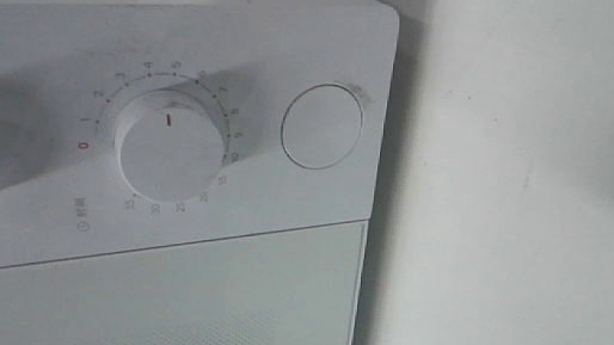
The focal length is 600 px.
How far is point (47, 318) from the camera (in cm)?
24.6
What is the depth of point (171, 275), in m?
0.254
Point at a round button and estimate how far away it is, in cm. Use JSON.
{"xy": [325, 116], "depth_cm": 23.6}
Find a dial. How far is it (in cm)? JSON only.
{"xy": [169, 134], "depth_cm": 20.3}
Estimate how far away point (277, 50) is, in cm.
21.7
